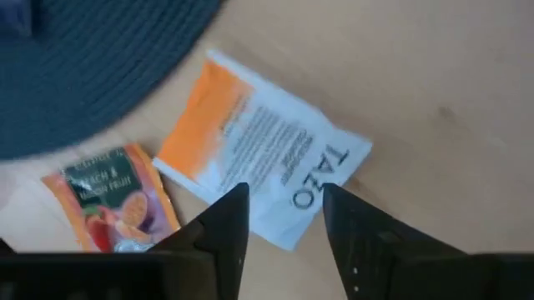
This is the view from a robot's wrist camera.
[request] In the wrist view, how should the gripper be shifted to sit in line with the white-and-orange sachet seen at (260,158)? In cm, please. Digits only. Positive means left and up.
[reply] (+1.3, +0.7)
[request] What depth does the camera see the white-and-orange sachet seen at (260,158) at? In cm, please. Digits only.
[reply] 12.4
